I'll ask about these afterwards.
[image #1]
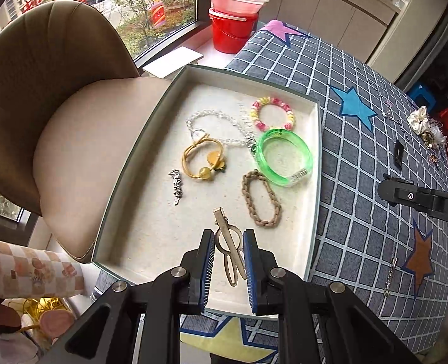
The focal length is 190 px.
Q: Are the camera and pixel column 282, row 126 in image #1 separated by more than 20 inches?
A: Nope
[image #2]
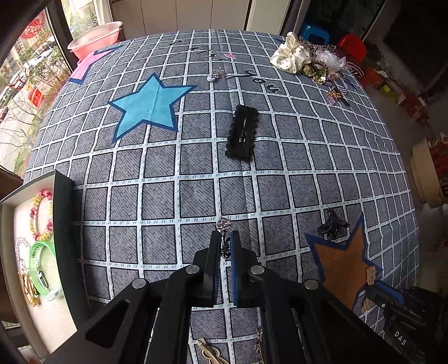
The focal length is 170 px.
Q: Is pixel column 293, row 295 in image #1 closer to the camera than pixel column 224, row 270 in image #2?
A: Yep
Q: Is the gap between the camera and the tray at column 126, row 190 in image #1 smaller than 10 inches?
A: Yep
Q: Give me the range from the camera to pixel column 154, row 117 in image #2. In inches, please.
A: Approx. 7.5 inches
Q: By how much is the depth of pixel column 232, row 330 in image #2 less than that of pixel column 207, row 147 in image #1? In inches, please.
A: 4.2 inches
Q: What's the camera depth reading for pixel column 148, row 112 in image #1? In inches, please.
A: Approx. 16.0 inches
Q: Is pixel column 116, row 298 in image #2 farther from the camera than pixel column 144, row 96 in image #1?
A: Nope
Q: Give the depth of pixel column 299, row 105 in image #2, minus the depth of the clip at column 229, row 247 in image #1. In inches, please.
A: 3.8 inches
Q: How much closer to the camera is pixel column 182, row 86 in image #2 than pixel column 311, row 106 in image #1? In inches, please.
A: 2.1 inches
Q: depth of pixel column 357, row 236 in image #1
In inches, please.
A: Approx. 8.4 inches
